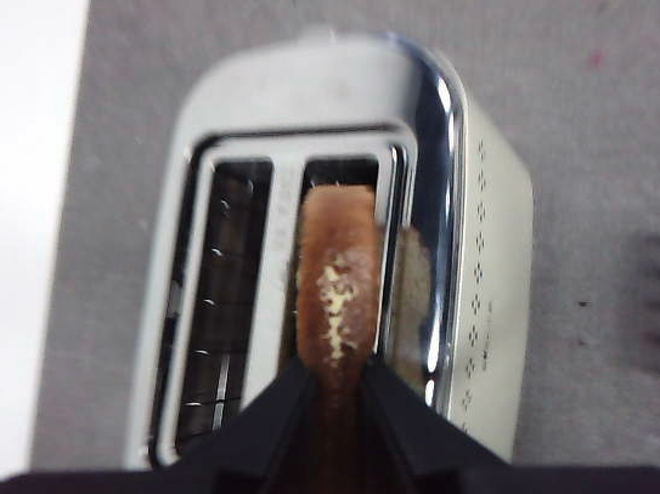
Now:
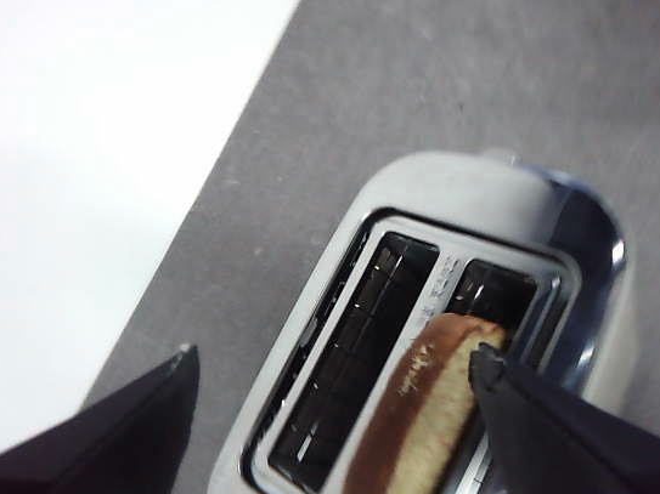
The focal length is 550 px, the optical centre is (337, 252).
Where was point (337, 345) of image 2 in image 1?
[212, 300]
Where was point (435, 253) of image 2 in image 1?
[270, 166]
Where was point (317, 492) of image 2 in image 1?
hidden
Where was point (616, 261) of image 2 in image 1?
[448, 111]
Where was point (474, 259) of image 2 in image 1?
[309, 158]
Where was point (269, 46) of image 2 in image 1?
[78, 1]
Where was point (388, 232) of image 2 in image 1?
[217, 162]
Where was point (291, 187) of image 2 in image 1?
[153, 147]
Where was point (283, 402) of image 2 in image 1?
[172, 379]
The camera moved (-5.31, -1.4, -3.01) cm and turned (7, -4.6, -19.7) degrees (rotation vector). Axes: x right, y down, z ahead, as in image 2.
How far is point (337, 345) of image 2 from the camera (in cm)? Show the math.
In image 1: (212, 300)
Lens distortion: small
Corrected for the turn = (212, 300) rotated by (-7, 4.6, 19.7) degrees = (235, 328)
Disparity in x = 235 - 337 = -102 px
Pixels from centre = 235 - 337 = -102 px
Depth = (focal length * move right - pixels from centre * move ahead) / disparity = (550 * (-5.31) - (-102) * (-3.01)) / (-102) = (-2920.5 - 307.02) / (-102) = -3227.52 / (-102) = 31.6 cm
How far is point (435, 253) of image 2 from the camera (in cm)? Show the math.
In image 1: (270, 166)
Lens distortion: small
Corrected for the turn = (270, 166) rotated by (-7, 4.6, 19.7) degrees = (335, 223)
Disparity in x = 335 - 435 = -100 px
Pixels from centre = 335 - 337 = -2 px
Depth = (focal length * move right - pixels from centre * move ahead) / disparity = (550 * (-5.31) - (-2) * (-3.01)) / (-100) = (-2920.5 - 6.02) / (-100) = -2926.52 / (-100) = 29.3 cm
